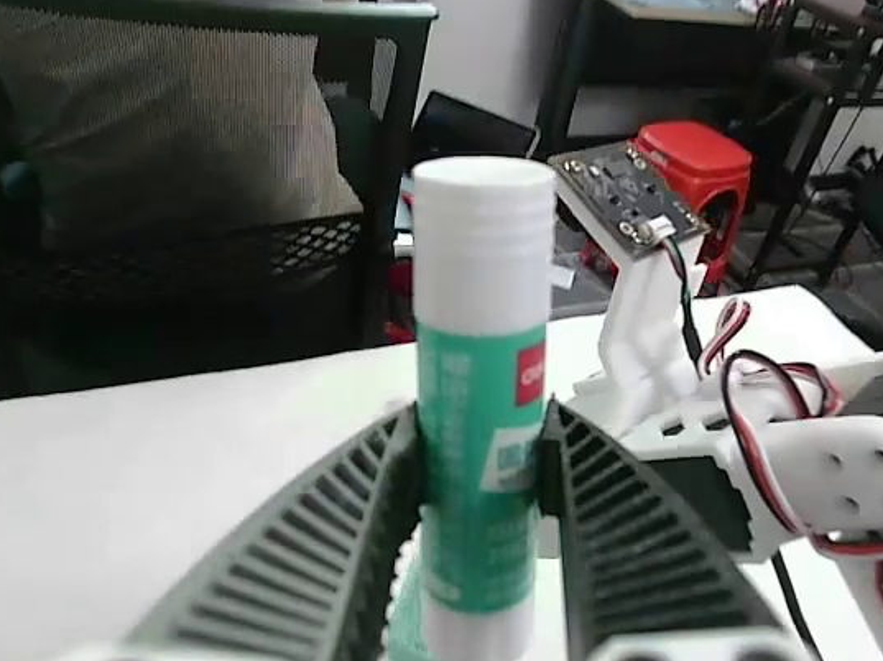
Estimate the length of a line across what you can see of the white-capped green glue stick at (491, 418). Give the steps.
Actual size ≈ 2.1 cm
Edge pixels: (419, 415), (544, 421)
Size in the image = √((544 - 419)² + (421 - 415)²) = 125 px
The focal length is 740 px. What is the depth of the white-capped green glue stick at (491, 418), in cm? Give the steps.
Depth = focal length · actual size / size in the image = 740 · 2.1 / 125 = 12.4 cm
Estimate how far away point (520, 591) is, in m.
0.128
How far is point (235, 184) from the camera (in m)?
0.760
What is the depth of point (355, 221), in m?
0.840
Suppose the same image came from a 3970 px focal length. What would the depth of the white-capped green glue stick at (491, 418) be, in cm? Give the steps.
Depth = focal length · actual size / size in the image = 3970 · 2.1 / 125 = 66.7 cm
